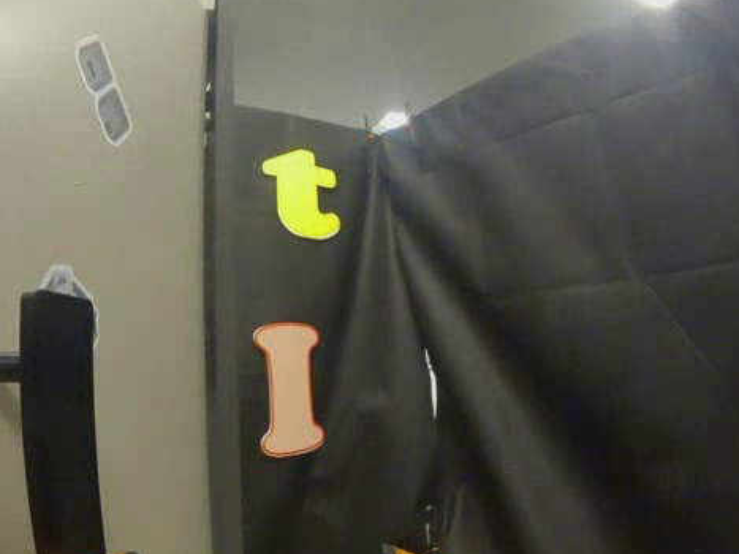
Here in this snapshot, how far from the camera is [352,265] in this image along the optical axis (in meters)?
1.245

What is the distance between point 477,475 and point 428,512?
186 mm

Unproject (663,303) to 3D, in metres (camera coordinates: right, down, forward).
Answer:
(0.508, 0.028, 0.755)

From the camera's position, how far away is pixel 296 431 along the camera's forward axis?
3.368 feet

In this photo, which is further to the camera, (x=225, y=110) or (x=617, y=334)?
(x=617, y=334)

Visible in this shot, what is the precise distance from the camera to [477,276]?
1.090m

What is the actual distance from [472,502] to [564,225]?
26.37 inches

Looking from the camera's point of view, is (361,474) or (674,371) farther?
(361,474)

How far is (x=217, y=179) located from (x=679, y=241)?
76.0 centimetres

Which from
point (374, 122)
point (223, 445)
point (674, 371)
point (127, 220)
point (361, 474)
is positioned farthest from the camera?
point (374, 122)

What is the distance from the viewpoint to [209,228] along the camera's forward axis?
330 mm

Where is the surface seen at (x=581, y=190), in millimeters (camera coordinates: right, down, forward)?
(420, -199, 916)

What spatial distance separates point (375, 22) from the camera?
1243 millimetres

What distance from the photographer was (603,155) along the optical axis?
2.905 feet

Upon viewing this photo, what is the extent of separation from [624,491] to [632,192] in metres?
0.584

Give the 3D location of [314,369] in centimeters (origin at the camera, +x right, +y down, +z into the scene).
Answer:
(-12.1, 23.3, 109.9)

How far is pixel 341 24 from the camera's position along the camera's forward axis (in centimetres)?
122.1

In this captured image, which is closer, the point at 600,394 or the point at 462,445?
the point at 600,394

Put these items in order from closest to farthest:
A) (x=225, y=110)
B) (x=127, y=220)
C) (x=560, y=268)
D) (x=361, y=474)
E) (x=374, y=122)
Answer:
(x=127, y=220) < (x=225, y=110) < (x=560, y=268) < (x=361, y=474) < (x=374, y=122)

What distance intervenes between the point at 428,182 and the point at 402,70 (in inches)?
17.10

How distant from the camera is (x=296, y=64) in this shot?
1.266 m

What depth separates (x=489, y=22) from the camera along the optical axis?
3.909 feet

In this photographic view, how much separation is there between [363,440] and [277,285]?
448 millimetres
